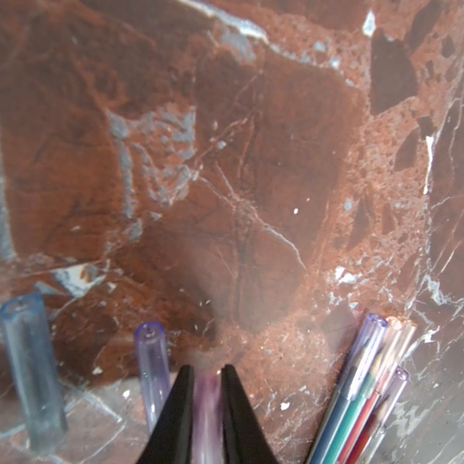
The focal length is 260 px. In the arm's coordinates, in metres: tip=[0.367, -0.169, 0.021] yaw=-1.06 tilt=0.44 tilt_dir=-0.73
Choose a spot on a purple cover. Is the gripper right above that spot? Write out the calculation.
Purple cover: at (207, 405)
Going straight down, the gripper lands at: (197, 360)
Offset right in the picture ≈ 0.001 m
Offset up in the picture ≈ -0.016 m
Picture right, in the arm's axes = (cos(yaw), sin(yaw)) = (cos(-1.06), sin(-1.06)) = (0.489, -0.872)
Picture up, in the arm's axes = (-sin(yaw), cos(yaw)) = (0.872, 0.489)
Move = offset right * picture right + offset up * picture up = 0.001 * (0.489, -0.872) + (-0.016) * (0.872, 0.489) = (-0.013, -0.009) m
Target = tip + move = (0.367, -0.169) + (-0.013, -0.009) = (0.354, -0.178) m
Length of the move = sqrt((-0.013)^2 + (-0.009)^2) = 0.016 m
Lined up (within 0.02 m)? 0.016 < 0.02, so yes
